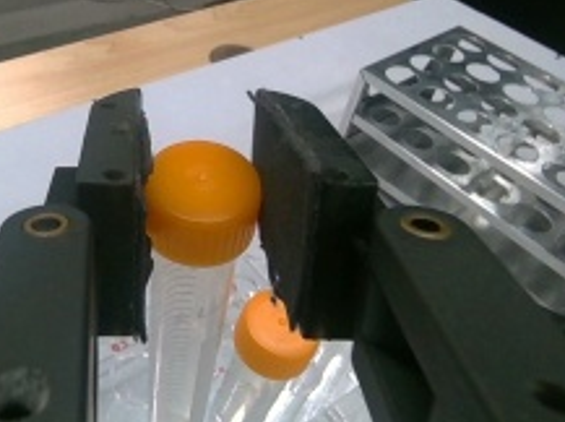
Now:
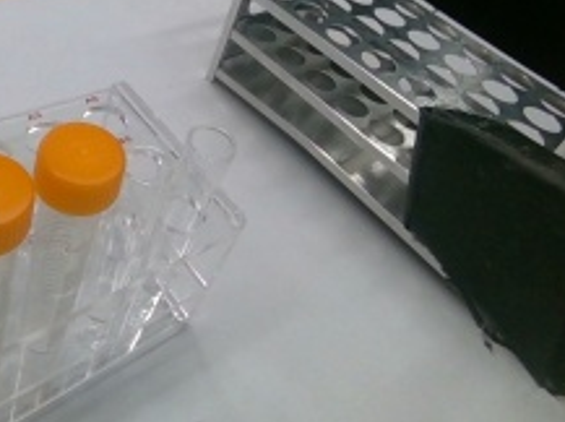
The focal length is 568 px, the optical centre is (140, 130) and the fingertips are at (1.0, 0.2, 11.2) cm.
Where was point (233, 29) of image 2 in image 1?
[354, 114]
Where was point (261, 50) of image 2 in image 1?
[384, 133]
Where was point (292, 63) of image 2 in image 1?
[418, 146]
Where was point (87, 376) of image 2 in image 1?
out of view
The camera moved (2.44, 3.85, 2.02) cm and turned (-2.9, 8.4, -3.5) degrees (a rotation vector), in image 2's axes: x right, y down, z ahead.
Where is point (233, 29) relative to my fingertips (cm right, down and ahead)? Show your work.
Same point in image 1: (354, 114)
Lens distortion: small
With the camera's turn undone = (354, 114) rotated by (2.9, -8.4, 3.5) degrees = (265, 97)
Shift in y = 97 - 29 = 68 px
Pixels from centre = 97 - 130 = -33 px
Depth = (focal length × move down - pixels from centre × move ahead) / shift = (568 × 3.85 - (-33) × 2.02) / 68 = (2186.8 - (-66.66)) / 68 = 2253.46 / 68 = 33.1 cm
Right of the camera = (x - centre x) × depth / focal length = (233 - 140) × 33.1 / 568 = 5.4 cm
Down from the camera = (y - centre y) × depth / focal length = (29 - 130) × 33.1 / 568 = -5.9 cm
From the fingertips = (right, down, depth) - fingertips = (5.4, -5.9, 33.1) - (1.0, 0.2, 11.2) = (4.4, -6.1, 21.9) cm
Between the fingers? no
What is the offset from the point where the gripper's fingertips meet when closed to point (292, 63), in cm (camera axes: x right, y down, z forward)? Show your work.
Same point in image 1: (418, 146)
Lens distortion: small
With the camera's turn undone = (418, 146) rotated by (2.9, -8.4, 3.5) degrees = (320, 131)
Shift in y = 131 - 63 = 68 px
Pixels from centre = 131 - 130 = 1 px
Depth = (focal length × move down - pixels from centre × move ahead) / shift = (568 × 3.85 - 1 × 2.02) / 68 = (2186.8 - 2.02) / 68 = 2184.78 / 68 = 32.1 cm
Right of the camera = (x - centre x) × depth / focal length = (292 - 140) × 32.1 / 568 = 8.6 cm
Down from the camera = (y - centre y) × depth / focal length = (63 - 130) × 32.1 / 568 = -3.8 cm
From the fingertips = (right, down, depth) - fingertips = (8.6, -3.8, 32.1) - (1.0, 0.2, 11.2) = (7.6, -4.0, 20.9) cm
Between the fingers? no
